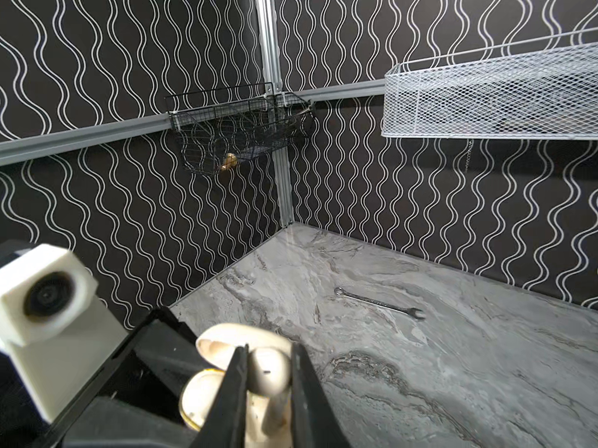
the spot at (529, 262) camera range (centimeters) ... 58.7
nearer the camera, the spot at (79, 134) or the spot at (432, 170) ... spot at (79, 134)
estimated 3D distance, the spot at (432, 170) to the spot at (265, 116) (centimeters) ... 48.1
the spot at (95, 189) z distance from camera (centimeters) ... 45.3
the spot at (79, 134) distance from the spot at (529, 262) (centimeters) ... 91.2
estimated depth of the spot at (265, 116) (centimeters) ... 76.5
